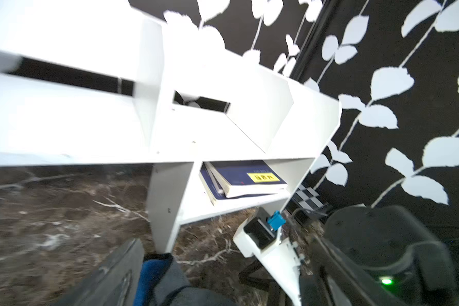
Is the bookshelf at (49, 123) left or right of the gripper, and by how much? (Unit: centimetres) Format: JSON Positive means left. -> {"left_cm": 16.7}
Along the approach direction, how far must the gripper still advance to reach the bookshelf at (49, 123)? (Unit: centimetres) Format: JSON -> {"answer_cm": 9.4}
